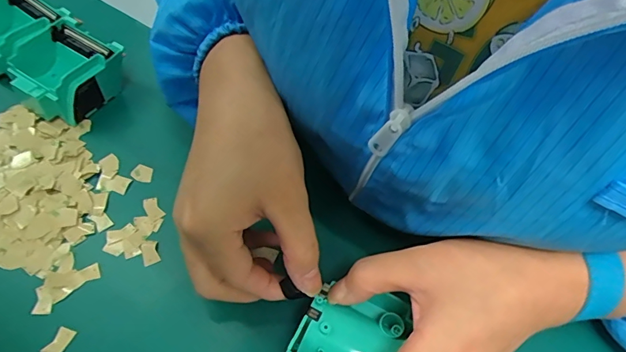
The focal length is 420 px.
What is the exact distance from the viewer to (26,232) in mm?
290

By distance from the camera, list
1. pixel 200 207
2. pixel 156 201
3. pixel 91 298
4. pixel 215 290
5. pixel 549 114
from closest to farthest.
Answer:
pixel 549 114
pixel 200 207
pixel 215 290
pixel 91 298
pixel 156 201

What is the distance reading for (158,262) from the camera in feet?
0.961

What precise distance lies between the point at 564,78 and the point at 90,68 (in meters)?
0.331

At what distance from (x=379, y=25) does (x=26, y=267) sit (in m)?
0.278

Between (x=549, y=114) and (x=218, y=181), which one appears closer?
(x=549, y=114)

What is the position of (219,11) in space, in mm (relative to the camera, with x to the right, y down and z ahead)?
(-58, -102, 257)

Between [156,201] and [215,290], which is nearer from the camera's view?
[215,290]

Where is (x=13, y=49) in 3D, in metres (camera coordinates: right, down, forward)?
(-0.248, -0.105, 0.338)

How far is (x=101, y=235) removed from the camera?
29.9 cm

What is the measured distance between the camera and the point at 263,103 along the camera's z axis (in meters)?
0.230

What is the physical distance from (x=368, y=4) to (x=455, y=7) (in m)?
0.037

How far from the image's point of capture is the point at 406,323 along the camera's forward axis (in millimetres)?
252

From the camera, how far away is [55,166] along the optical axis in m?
0.319

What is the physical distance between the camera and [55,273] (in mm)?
280

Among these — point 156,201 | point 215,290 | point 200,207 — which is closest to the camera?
point 200,207

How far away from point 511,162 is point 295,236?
0.114m

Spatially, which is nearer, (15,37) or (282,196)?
(282,196)

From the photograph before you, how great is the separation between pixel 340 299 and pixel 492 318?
8.1 cm

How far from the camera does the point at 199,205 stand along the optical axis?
21.4 cm

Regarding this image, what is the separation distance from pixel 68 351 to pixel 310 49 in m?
0.237

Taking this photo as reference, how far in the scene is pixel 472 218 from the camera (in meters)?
0.217

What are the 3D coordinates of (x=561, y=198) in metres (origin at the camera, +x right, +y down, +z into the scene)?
(0.111, 0.010, 0.189)
